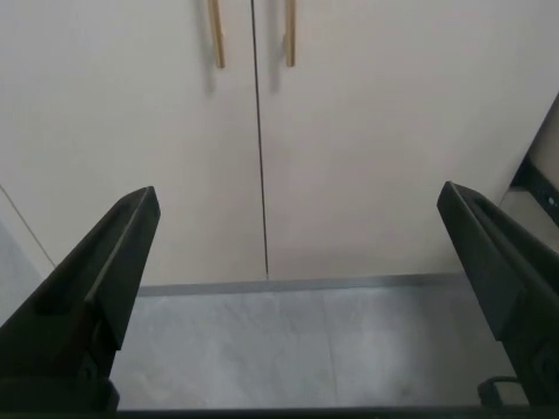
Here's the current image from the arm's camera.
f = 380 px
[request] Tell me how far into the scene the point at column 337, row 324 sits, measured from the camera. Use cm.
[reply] 79.9 centimetres.
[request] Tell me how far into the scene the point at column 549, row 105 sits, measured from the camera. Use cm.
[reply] 52.1 centimetres.
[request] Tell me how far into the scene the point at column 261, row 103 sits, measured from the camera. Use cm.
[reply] 48.5 centimetres.
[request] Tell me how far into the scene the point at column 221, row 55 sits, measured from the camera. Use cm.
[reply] 41.8 centimetres.
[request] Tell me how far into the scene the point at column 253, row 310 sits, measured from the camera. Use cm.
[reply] 81.5 centimetres.
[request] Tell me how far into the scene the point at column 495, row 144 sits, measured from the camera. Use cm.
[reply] 56.1 centimetres.
